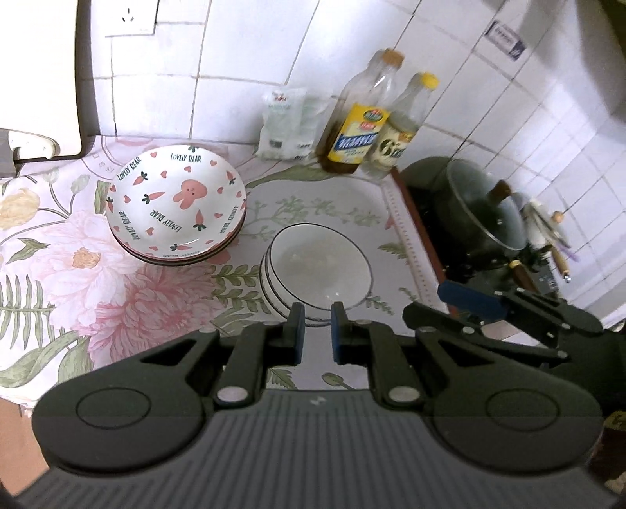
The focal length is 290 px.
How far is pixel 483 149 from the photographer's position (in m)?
0.653

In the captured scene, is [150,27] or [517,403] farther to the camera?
[150,27]

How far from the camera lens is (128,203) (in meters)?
0.337

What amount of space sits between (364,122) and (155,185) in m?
0.344

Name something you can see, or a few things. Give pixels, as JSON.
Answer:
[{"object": "glass lid", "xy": [481, 208]}]

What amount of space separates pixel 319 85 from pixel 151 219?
0.339m

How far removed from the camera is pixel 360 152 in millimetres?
524

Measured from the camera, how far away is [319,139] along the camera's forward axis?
52.6 cm

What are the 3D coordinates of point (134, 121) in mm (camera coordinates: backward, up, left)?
(-408, 214, 317)

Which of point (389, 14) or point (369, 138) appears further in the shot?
point (369, 138)

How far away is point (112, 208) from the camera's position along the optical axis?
30.6 centimetres

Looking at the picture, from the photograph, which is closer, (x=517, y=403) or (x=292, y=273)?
(x=517, y=403)

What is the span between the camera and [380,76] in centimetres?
41.1

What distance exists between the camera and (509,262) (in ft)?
1.554

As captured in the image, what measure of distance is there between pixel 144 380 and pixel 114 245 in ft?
1.153

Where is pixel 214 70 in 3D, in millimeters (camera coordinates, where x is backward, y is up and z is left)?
(-378, 269, 157)

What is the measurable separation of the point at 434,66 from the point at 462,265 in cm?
39.7

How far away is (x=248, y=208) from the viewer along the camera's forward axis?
437 mm
